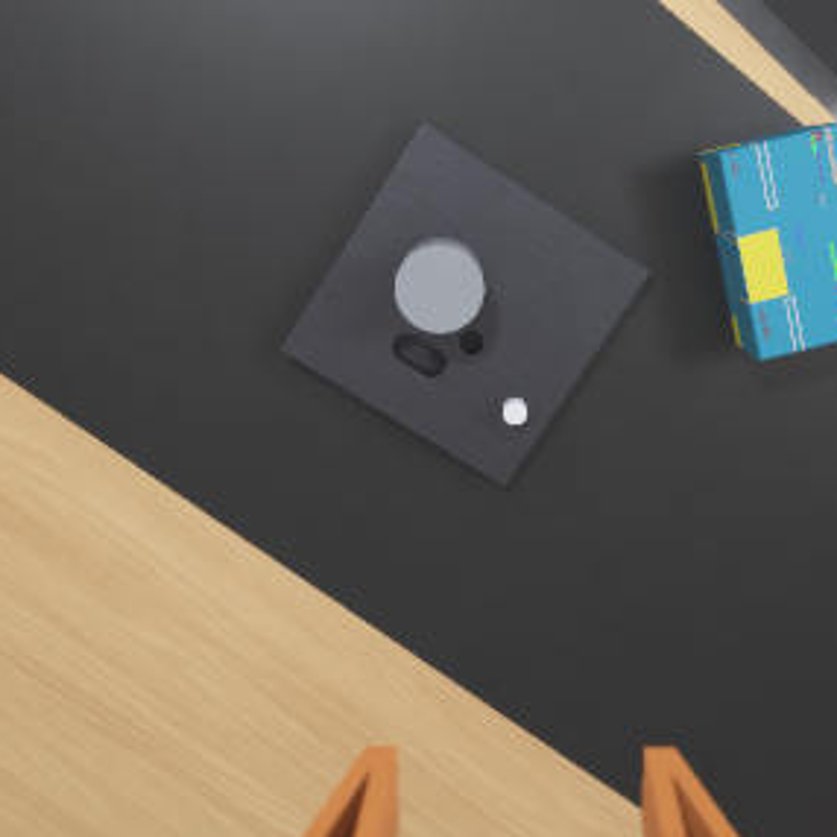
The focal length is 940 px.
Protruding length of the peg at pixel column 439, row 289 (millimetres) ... 33
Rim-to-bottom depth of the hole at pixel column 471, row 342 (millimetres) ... 10
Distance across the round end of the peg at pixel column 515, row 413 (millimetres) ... 12
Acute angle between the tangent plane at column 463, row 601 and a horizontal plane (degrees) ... 0
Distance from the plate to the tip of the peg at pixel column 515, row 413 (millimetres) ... 10
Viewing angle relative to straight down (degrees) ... 16
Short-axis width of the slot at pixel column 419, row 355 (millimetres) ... 15
